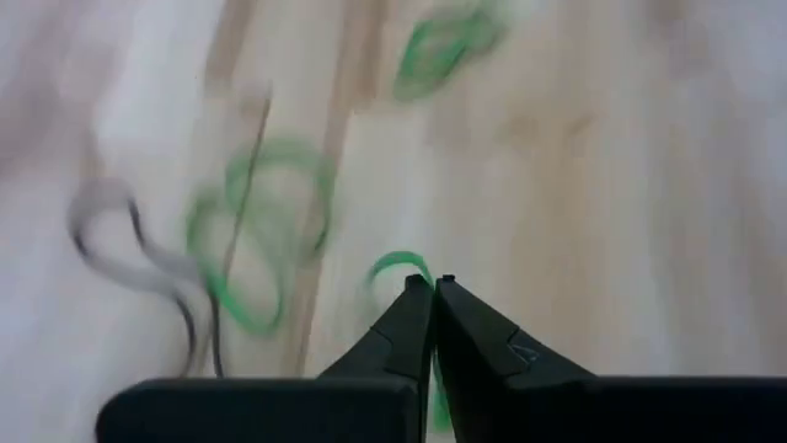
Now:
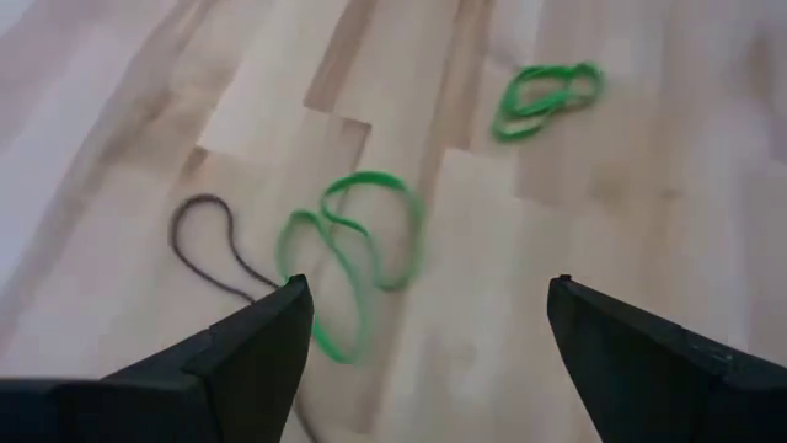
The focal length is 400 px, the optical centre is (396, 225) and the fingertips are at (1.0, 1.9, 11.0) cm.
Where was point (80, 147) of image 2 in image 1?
out of view
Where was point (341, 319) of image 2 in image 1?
[258, 296]
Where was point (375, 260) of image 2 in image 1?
[288, 230]
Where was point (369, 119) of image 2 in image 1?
[269, 91]
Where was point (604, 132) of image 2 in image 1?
[510, 73]
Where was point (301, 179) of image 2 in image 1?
[204, 159]
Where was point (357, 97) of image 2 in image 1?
[254, 68]
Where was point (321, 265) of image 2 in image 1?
[233, 246]
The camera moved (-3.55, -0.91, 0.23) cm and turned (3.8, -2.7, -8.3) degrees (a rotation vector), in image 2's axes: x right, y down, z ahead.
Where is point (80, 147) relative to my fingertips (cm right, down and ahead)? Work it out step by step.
Same point in image 1: out of view, so can't triangulate
Estimated depth ≈ 20.7 cm
Right of the camera ≈ -16.6 cm
Down from the camera ≈ -4.1 cm
From the fingertips = (right, down, depth) - fingertips = (-16.6, -4.1, 20.7) - (1.0, 1.9, 11.0) = (-17.6, -6.0, 9.7) cm
Between the fingers? no
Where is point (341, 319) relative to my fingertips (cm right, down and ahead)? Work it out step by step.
Same point in image 1: (258, 296)
Lens distortion: small
With the camera's turn undone = (258, 296) rotated by (-3.8, 2.7, 8.3) degrees = (267, 303)
Parallax in x = 267 - 341 = -74 px
Pixels from centre = 267 - 396 = -129 px
Depth = (focal length * move right - pixels from centre * move ahead) / parallax = (400 * (-3.55) - (-129) * 0.23) / (-74) = (-1420 - (-29.67)) / (-74) = -1390.33 / (-74) = 18.8 cm
Right of the camera = (x - centre x) * depth / focal length = (341 - 396) * 18.8 / 400 = -2.6 cm
Down from the camera = (y - centre y) * depth / focal length = (319 - 225) * 18.8 / 400 = 4.4 cm
From the fingertips = (right, down, depth) - fingertips = (-2.6, 4.4, 18.8) - (1.0, 1.9, 11.0) = (-3.6, 2.5, 7.8) cm
Between the fingers? no
